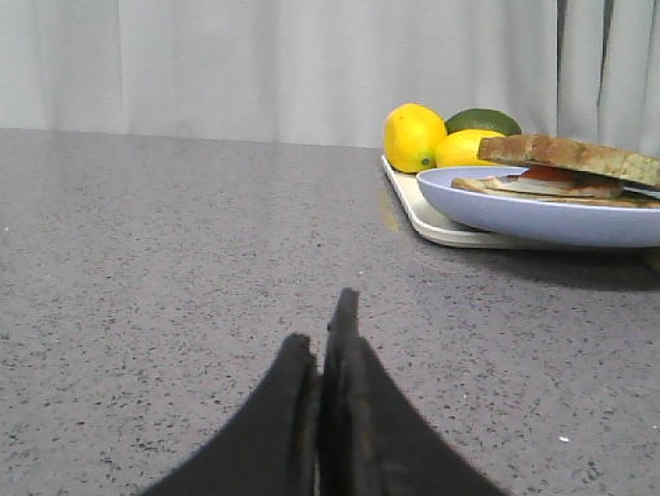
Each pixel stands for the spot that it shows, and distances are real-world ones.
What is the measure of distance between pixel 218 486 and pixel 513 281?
37.4cm

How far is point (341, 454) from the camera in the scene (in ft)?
0.302

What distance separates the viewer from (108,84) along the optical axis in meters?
0.751

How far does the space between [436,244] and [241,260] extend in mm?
146

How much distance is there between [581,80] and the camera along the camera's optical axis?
0.760 metres

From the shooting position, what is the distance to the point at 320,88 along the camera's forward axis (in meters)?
0.764

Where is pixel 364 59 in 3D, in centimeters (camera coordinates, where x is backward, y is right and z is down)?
(-75.4, 4.1, -22.3)

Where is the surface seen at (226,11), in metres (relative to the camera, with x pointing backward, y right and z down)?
(-0.726, -0.118, -0.269)

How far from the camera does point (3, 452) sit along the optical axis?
9.59 inches

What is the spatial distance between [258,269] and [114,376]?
14.1cm

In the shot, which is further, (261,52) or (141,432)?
(261,52)

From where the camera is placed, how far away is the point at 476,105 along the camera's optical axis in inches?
30.64

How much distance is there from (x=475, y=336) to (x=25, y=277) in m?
0.266

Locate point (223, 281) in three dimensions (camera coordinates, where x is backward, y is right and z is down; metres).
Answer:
(-0.397, -0.066, 0.021)

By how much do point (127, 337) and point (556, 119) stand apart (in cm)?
61.9

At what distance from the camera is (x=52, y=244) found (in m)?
0.439

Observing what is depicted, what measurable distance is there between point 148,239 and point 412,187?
0.265 m

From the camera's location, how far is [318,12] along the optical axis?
73.3cm

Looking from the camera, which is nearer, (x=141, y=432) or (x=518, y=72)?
(x=141, y=432)

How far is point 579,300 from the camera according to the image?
396 millimetres

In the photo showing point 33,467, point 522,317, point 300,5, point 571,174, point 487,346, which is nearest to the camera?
point 33,467

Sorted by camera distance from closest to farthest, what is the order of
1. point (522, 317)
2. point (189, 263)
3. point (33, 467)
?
1. point (33, 467)
2. point (522, 317)
3. point (189, 263)
